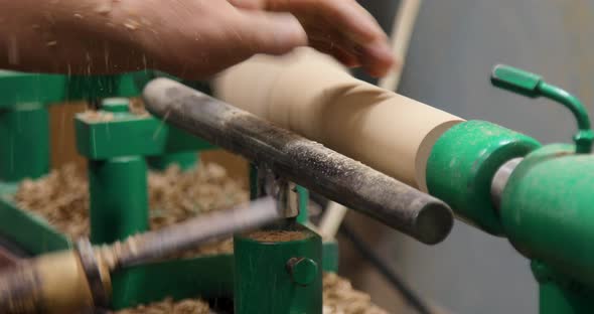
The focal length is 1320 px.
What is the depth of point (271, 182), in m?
1.132
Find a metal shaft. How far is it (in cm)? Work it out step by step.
Location: (300, 160)
Endpoints: (146, 88), (448, 229)
Apparent size = √((448 − 146)² + (229 − 88)²) = 333 px
Physical size ≈ 25.9 cm
Depth = focal length × physical size / apparent size = 1320 × 25.9 / 333 = 102.7 cm
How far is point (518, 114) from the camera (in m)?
1.584
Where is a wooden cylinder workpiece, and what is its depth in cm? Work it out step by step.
Location: (338, 111)
Endpoints: (226, 70), (431, 147)
Apparent size = √((431 − 226)² + (147 − 70)²) = 219 px
Physical size ≈ 18.3 cm
Depth = focal length × physical size / apparent size = 1320 × 18.3 / 219 = 110.3 cm
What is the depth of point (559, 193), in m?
0.857
